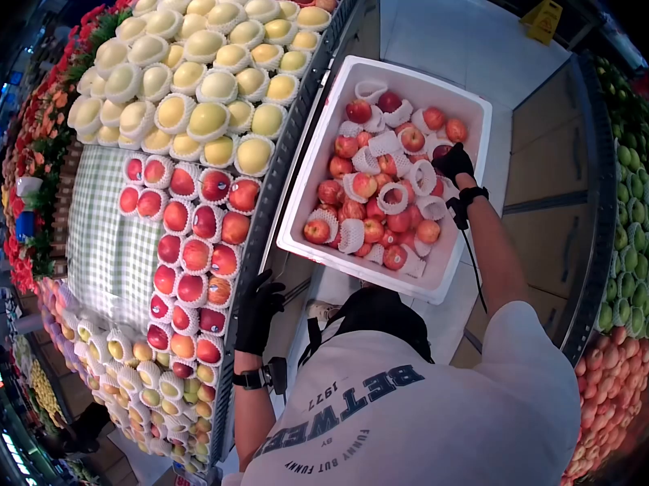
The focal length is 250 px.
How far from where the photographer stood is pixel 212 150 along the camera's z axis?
0.512 meters

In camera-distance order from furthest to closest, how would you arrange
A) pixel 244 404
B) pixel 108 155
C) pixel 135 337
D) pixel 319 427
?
1. pixel 135 337
2. pixel 108 155
3. pixel 244 404
4. pixel 319 427

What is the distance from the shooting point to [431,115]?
2.190 feet

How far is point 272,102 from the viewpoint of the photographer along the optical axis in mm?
536

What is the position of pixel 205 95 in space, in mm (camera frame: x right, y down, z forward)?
(-264, -336, 447)

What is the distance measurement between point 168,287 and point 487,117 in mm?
996

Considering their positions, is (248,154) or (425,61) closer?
(248,154)

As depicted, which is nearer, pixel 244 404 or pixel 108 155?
pixel 244 404

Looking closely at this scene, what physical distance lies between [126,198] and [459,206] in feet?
2.690

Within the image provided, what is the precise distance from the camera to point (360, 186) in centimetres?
69.9

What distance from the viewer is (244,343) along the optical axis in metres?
0.406

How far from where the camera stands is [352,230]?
0.706 meters

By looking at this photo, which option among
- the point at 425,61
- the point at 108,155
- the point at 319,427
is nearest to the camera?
the point at 319,427

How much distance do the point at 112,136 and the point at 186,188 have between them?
0.973ft

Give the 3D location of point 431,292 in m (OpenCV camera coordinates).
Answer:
(0.272, 0.125, 0.588)

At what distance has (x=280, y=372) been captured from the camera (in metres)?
0.417

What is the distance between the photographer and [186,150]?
501 millimetres

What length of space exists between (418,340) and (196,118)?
69.3cm

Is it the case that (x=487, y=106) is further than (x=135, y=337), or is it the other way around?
(x=135, y=337)

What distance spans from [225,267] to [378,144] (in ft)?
1.782

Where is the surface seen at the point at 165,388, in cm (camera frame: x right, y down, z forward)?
(-46.2, 42.0, 53.0)

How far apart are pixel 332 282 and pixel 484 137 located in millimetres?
1187

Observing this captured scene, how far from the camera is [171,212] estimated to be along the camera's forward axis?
1.778 ft
